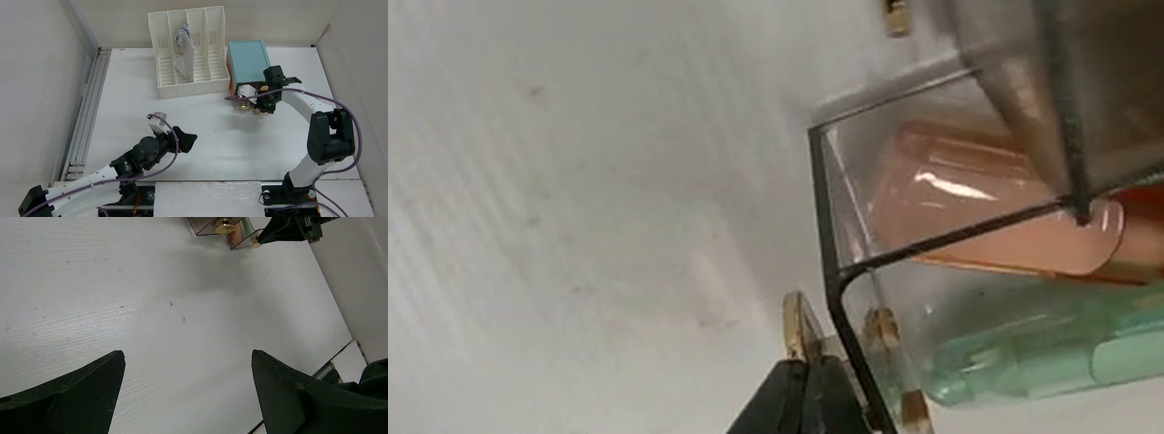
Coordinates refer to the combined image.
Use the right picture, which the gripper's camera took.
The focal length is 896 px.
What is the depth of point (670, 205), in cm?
17.9
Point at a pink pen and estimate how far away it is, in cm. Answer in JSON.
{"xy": [1020, 230], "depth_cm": 17.9}
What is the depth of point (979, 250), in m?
0.181
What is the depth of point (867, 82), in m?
0.171
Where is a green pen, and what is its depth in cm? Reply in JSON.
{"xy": [1133, 336], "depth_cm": 18.1}
